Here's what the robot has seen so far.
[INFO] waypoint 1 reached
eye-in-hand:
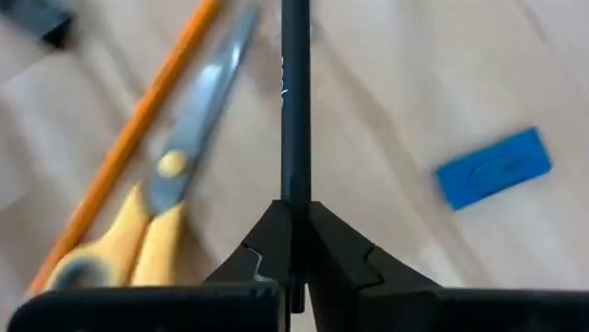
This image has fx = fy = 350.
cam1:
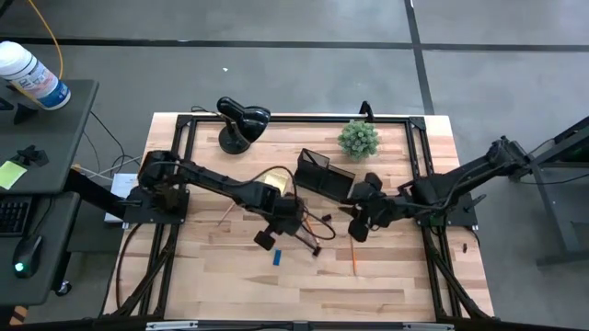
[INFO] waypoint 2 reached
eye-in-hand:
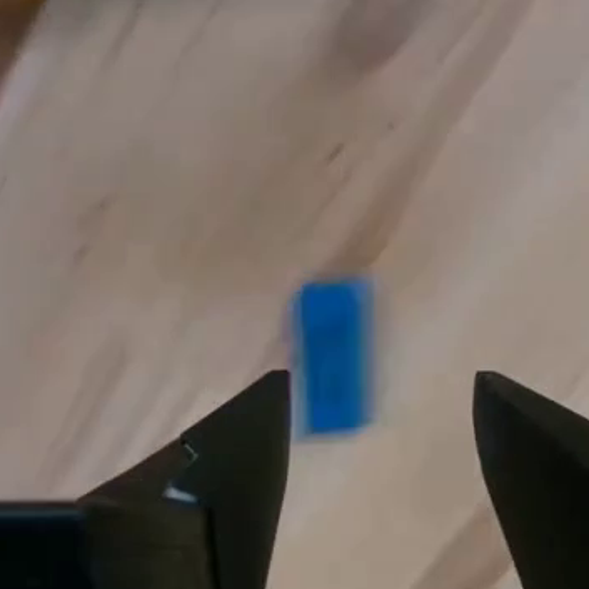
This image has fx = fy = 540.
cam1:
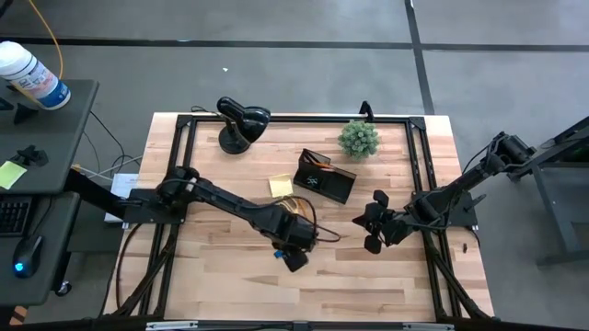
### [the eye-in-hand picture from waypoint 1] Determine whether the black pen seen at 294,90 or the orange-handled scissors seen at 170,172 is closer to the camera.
The black pen.

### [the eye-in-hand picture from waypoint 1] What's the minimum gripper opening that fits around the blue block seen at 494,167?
1.9 cm.

